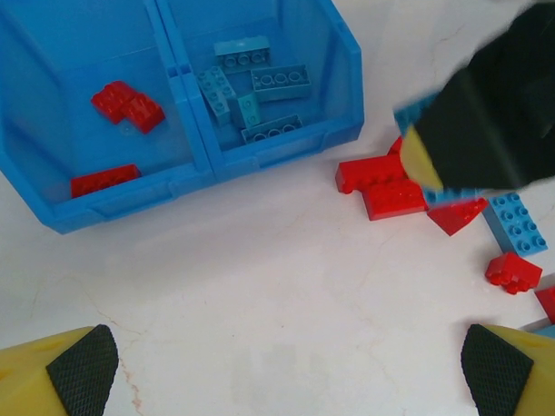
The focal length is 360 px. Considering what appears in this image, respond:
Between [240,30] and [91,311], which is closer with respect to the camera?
[91,311]

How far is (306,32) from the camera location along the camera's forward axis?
38.1cm

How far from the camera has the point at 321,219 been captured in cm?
36.3

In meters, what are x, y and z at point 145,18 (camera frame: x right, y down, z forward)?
(-0.150, -0.216, 0.408)

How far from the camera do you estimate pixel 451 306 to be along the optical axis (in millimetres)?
328

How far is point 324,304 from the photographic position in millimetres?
330

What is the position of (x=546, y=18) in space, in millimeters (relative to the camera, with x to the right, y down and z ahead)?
(87, -61, 114)

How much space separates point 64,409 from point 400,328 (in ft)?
0.984

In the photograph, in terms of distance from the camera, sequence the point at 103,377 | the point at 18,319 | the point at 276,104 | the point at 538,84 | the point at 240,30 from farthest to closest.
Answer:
the point at 240,30 > the point at 276,104 > the point at 18,319 > the point at 538,84 > the point at 103,377

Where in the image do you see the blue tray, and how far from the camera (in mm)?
[128, 201], 323 mm

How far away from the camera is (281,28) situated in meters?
0.455

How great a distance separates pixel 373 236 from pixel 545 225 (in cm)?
17.9

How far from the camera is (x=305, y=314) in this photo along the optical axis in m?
0.327

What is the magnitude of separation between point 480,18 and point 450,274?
14.10 inches

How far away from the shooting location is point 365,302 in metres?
0.330

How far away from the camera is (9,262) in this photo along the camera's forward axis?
348 millimetres

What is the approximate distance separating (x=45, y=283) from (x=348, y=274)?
0.948 feet

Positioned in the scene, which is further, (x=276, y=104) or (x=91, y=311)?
(x=276, y=104)
